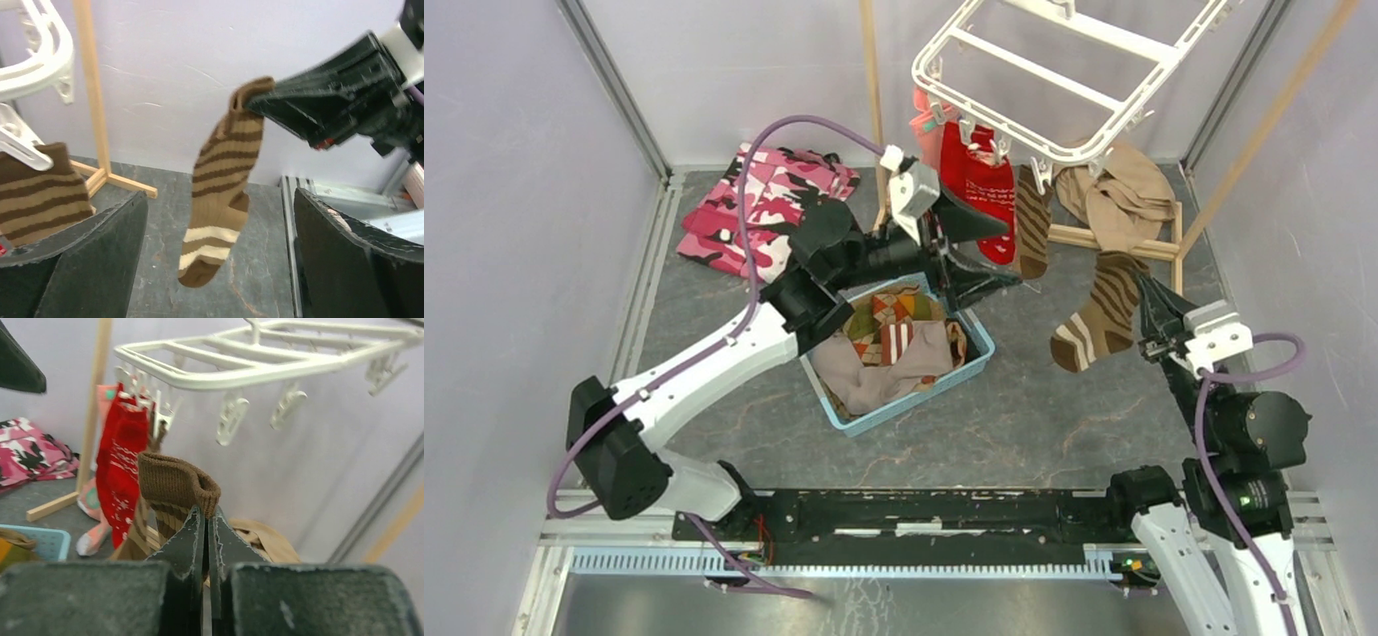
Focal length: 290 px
**Camera distance of the matching striped sock at column 25, row 192?
Options: 12.5 centimeters | 46.1 centimeters | 24.0 centimeters | 88.7 centimeters**
24.0 centimeters

**Which one is closer up, the spot at pixel column 359, row 209 or the spot at pixel column 85, row 242?
Options: the spot at pixel column 85, row 242 | the spot at pixel column 359, row 209**
the spot at pixel column 85, row 242

**Tell me: the spot at pixel column 22, row 235 or the spot at pixel column 273, row 172, which is nearer the camera?
Options: the spot at pixel column 22, row 235 | the spot at pixel column 273, row 172**
the spot at pixel column 22, row 235

**Quick one: depth of the spot at pixel column 29, row 15?
Options: 11.5 centimeters | 42.9 centimeters | 22.2 centimeters | 82.9 centimeters**
22.2 centimeters

**What's the depth of the spot at pixel column 217, row 58 in this frame?
Options: 35.7 centimeters | 20.5 centimeters | 62.2 centimeters**
62.2 centimeters

